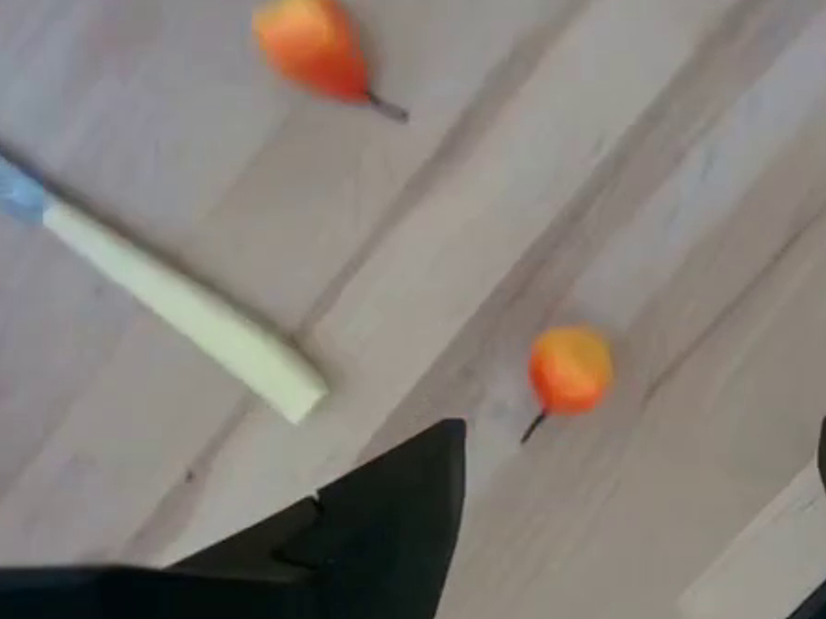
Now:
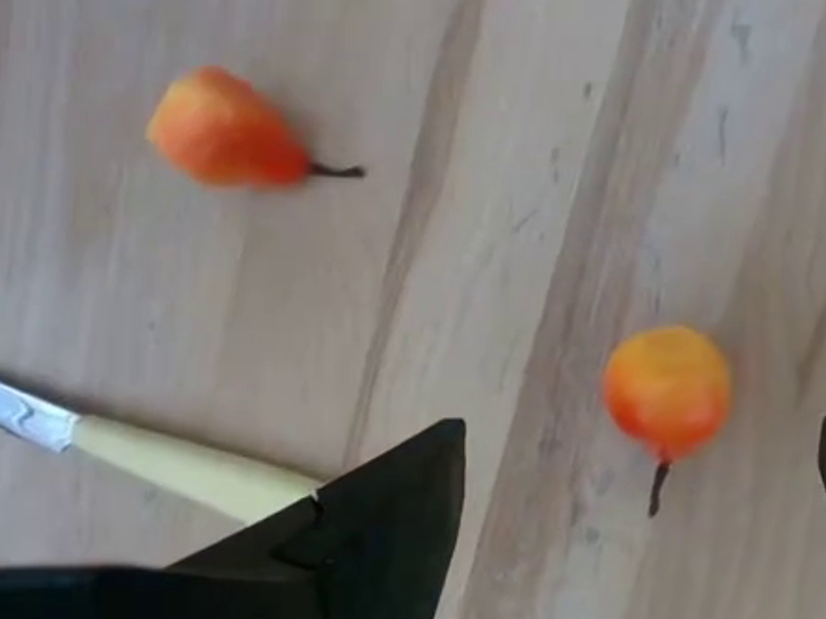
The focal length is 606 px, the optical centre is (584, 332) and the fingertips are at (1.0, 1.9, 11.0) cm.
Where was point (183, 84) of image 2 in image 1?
out of view
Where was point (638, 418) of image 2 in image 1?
[546, 382]
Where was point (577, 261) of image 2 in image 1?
[540, 256]
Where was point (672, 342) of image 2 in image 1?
[585, 344]
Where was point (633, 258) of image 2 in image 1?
[579, 271]
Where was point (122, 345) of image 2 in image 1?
[121, 154]
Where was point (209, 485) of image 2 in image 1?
[172, 304]
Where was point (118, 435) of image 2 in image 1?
[94, 232]
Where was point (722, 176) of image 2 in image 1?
[659, 243]
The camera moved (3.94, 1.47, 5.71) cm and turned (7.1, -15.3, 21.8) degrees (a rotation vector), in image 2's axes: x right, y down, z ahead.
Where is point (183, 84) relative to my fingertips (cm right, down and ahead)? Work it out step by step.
Match in image 1: out of view, so can't triangulate
Depth by eye ≈ 14.7 cm
Right of the camera ≈ -9.9 cm
Down from the camera ≈ -6.1 cm
From the fingertips = (right, down, depth) - fingertips = (-9.9, -6.1, 14.7) - (1.0, 1.9, 11.0) = (-10.9, -8.0, 3.7) cm
If I closed now, would that point be between the fingertips? no
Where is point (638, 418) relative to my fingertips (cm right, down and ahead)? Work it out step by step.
Match in image 1: (546, 382)
Lens distortion: small
Corrected for the turn = (546, 382) rotated by (-7.1, 15.3, -21.8) degrees = (744, 439)
Parallax in x = 744 - 638 = 106 px
Pixels from centre = 744 - 584 = 160 px
Depth = (focal length · move right - pixels from centre · move ahead) / parallax = (606 · 3.94 - 160 · 5.71) / 106 = (2387.64 - 913.6) / 106 = 1474.04 / 106 = 13.9 cm
Right of the camera = (x - centre x) · depth / focal length = (638 - 584) · 13.9 / 606 = 1.2 cm
Down from the camera = (y - centre y) · depth / focal length = (418 - 332) · 13.9 / 606 = 2.0 cm
From the fingertips = (right, down, depth) - fingertips = (1.2, 2.0, 13.9) - (1.0, 1.9, 11.0) = (0.2, 0.1, 2.9) cm
If I closed now, would that point be between the fingertips? no
